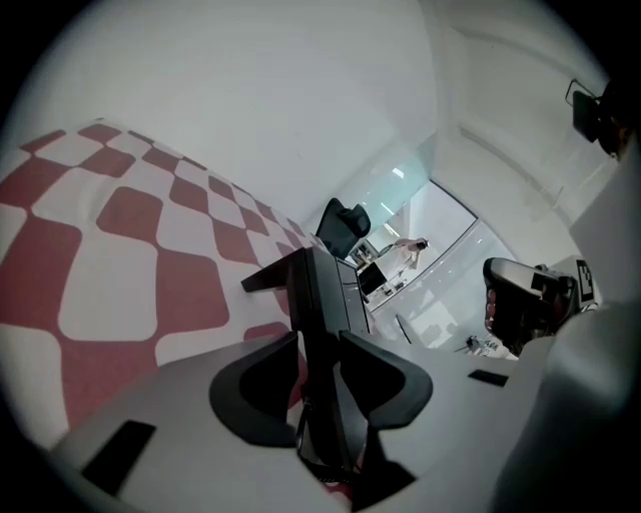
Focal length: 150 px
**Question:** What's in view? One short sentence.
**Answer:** A checked surface, gripper jaws, a long dark object between them, an office chair, pale walls and a mechanical device on the right.

**Question:** What is the distance between the camera and point (x=336, y=273) (centimeters)?
**Answer:** 13.9 centimeters

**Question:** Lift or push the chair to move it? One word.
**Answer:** Push

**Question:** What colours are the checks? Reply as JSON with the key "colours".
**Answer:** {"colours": ["red", "white"]}

